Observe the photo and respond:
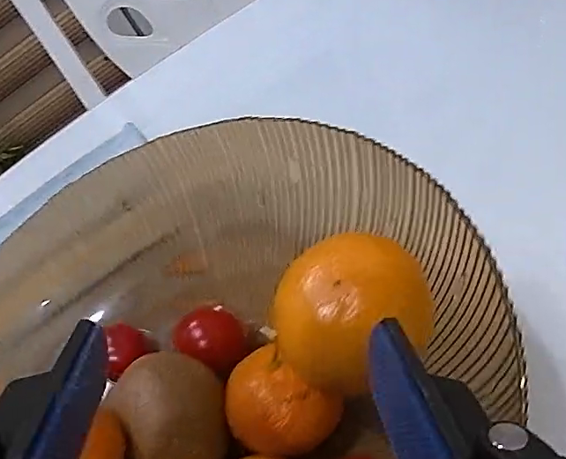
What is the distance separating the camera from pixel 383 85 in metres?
0.362

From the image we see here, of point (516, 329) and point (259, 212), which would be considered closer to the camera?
point (516, 329)

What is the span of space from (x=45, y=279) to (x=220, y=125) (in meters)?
0.126

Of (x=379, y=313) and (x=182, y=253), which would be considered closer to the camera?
(x=379, y=313)

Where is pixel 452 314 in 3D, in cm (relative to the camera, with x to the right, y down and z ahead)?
(5.4, 2.7, 16.7)

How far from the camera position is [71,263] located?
27.4cm

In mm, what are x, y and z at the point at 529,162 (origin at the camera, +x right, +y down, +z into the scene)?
(135, -34, 273)

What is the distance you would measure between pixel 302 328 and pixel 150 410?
66mm

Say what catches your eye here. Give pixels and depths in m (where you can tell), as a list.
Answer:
- ribbed amber glass bowl [451, 204]
- brown kiwi [174, 429]: 0.187 m

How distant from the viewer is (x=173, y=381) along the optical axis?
0.641ft

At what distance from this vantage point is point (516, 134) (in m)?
0.288

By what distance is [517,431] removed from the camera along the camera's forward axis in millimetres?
80

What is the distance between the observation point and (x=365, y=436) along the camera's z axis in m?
0.204

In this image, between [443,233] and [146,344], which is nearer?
[443,233]

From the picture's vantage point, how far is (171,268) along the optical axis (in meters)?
0.278

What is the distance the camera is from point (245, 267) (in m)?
0.262

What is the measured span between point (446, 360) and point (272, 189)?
11.3 cm

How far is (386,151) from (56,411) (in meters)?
0.146
